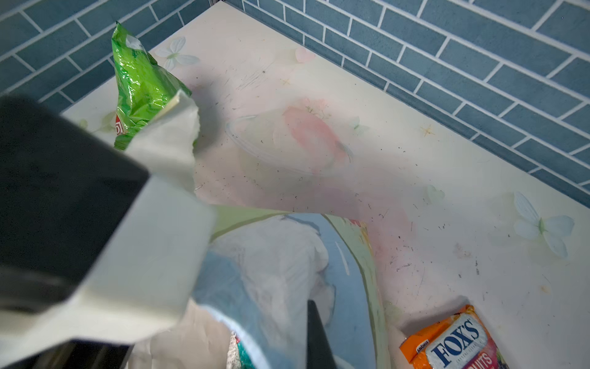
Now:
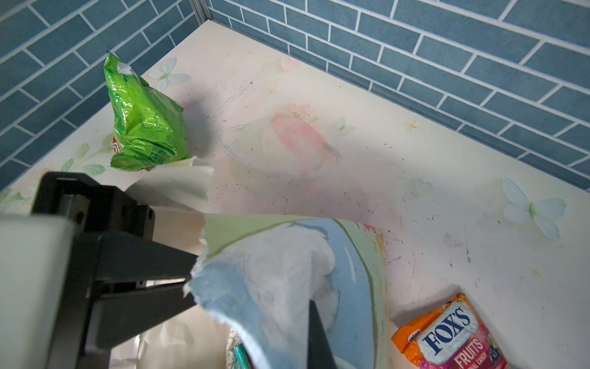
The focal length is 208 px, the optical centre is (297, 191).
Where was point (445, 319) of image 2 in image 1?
[454, 331]
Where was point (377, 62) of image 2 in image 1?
[397, 62]
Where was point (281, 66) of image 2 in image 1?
[295, 57]
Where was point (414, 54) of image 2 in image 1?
[437, 58]
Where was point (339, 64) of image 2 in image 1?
[356, 60]
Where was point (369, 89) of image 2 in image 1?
[384, 90]
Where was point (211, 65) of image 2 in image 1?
[221, 50]
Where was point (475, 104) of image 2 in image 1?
[493, 114]
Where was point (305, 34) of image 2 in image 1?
[324, 26]
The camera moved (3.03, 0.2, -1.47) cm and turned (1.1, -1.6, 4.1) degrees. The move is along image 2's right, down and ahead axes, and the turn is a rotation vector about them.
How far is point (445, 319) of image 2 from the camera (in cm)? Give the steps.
Match in image 1: (454, 331)
Lens distortion: small, but non-square pixels can throw off triangulation
Depth ≈ 29.3 cm
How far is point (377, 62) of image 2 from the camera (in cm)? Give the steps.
Match in image 1: (397, 62)
Lens distortion: small, but non-square pixels can throw off triangulation
Depth ≈ 45.8 cm
